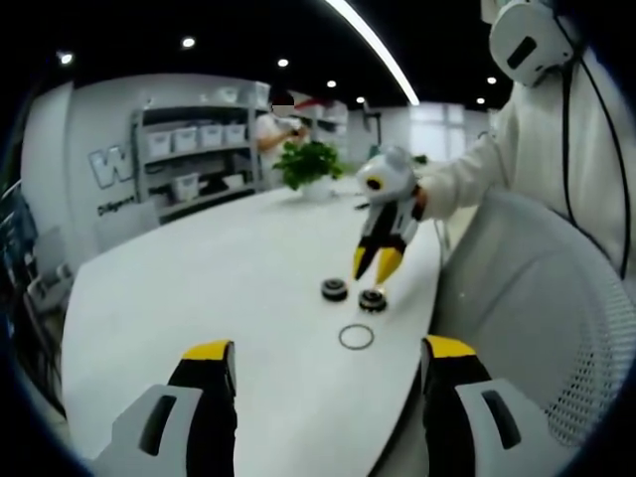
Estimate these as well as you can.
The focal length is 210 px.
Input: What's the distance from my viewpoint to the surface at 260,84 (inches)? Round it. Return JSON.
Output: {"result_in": 87}
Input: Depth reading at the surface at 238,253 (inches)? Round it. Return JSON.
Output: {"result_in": 20}
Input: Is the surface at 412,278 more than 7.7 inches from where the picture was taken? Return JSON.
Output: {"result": true}
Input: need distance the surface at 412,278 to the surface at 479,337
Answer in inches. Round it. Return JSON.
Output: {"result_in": 8}
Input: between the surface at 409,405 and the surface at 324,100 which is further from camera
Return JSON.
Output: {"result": "surface at 324,100"}
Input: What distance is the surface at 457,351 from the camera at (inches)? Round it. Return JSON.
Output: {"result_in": 3}
